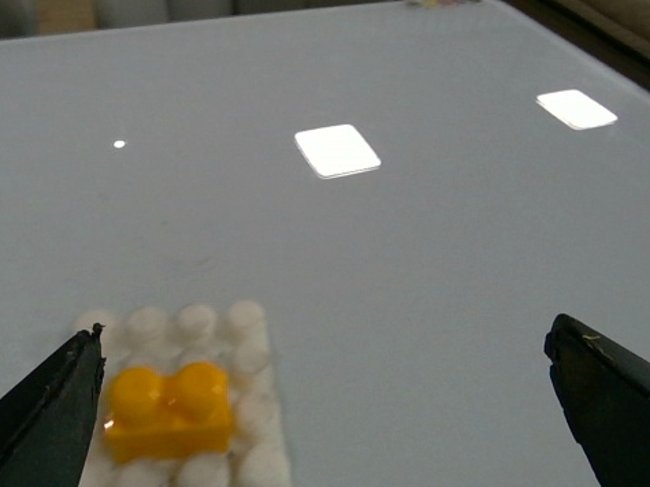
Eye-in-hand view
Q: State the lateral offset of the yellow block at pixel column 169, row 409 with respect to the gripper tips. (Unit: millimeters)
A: 52 mm left
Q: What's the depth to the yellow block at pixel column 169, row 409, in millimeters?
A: about 255 mm
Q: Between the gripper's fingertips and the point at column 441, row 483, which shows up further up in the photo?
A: the gripper's fingertips
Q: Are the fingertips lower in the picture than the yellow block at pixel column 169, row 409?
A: no
